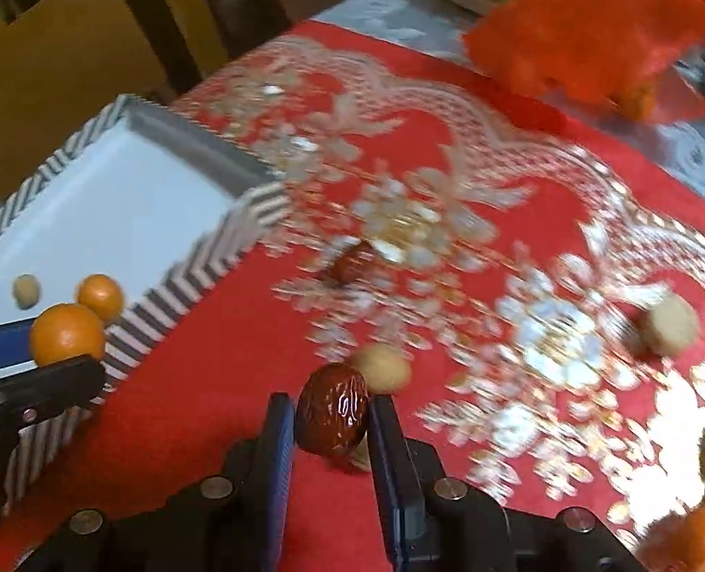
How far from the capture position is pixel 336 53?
0.36 meters

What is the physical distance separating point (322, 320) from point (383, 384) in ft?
0.18

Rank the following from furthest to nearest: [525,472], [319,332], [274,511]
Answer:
[319,332] → [525,472] → [274,511]

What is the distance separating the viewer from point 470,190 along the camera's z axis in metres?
0.26

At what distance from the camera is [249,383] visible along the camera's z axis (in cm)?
21.6

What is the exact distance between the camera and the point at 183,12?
65.6 centimetres

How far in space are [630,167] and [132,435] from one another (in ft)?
1.21

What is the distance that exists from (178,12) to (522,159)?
731 millimetres

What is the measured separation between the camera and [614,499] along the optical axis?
0.518 feet

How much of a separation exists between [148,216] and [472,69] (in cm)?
29.0

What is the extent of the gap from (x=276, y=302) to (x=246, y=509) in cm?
17.0

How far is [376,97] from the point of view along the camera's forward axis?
0.32 m

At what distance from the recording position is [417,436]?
191mm

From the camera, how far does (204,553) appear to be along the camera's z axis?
5.8 cm

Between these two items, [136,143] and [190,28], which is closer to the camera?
[136,143]

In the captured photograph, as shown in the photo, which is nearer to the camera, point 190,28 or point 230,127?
point 230,127

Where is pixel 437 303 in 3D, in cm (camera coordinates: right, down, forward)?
(4.5, 0.9, 22.3)

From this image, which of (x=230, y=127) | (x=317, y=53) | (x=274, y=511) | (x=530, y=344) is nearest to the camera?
(x=274, y=511)

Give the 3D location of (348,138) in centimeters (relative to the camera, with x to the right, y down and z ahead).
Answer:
(-0.2, -10.7, 29.6)

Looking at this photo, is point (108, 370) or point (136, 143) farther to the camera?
point (136, 143)

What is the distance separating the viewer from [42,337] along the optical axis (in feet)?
0.44

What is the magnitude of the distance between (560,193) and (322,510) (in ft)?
0.75

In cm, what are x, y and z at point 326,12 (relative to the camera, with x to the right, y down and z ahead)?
(-2.5, -31.6, 42.0)
